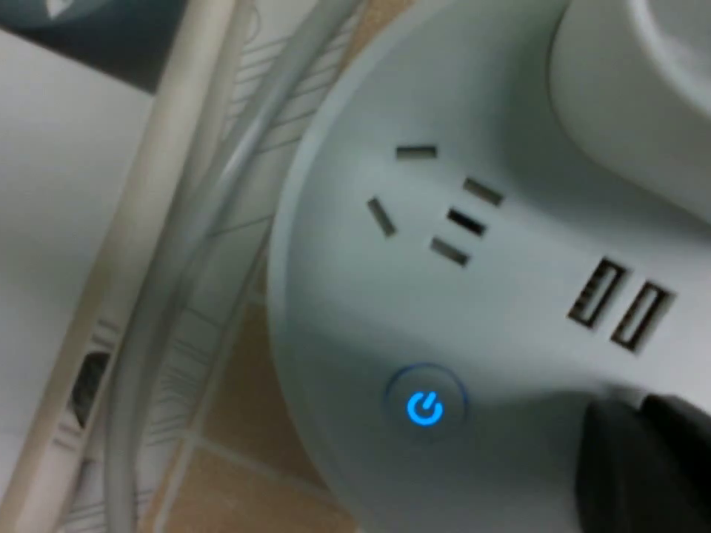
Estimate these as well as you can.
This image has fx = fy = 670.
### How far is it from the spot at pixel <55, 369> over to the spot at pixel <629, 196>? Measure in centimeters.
~11.3 centimetres.

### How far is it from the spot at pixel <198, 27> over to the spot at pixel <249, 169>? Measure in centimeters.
~3.5 centimetres.

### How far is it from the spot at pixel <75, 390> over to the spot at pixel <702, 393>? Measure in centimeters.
~12.3 centimetres.

